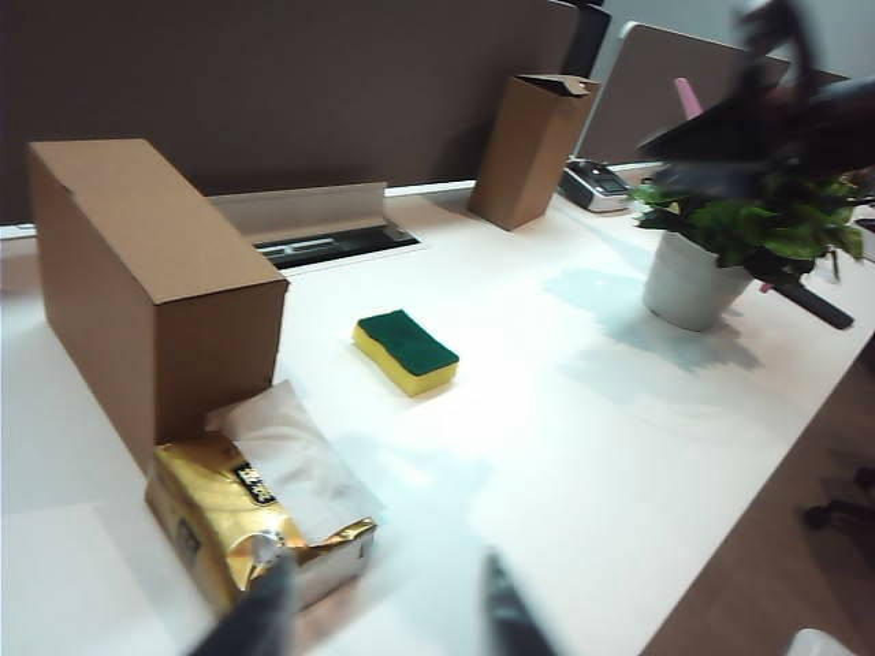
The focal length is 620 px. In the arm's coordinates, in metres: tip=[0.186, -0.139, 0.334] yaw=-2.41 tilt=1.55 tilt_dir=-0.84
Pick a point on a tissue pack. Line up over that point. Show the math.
Tissue pack: pixel (260, 520)
Where the gripper would land: below the picture
Offset right in the picture ≈ -0.063 m
Offset up in the picture ≈ 0.218 m
Picture right, in the arm's axes = (cos(yaw), sin(yaw)) = (cos(-2.41), sin(-2.41)) = (-0.744, -0.668)
Picture up, in the arm's axes = (-sin(yaw), cos(yaw)) = (0.668, -0.744)
Move = offset right × picture right + offset up × picture up = -0.063 × (-0.744, -0.668) + 0.218 × (0.668, -0.744) = (0.192, -0.120) m
Target = tip + move = (0.186, -0.139) + (0.192, -0.120) = (0.378, -0.259) m
Distance to move = √(0.192² + (-0.120)²) = 0.226 m
Already lined up (within 0.02 m)? 0.226 ≥ 0.02, so no
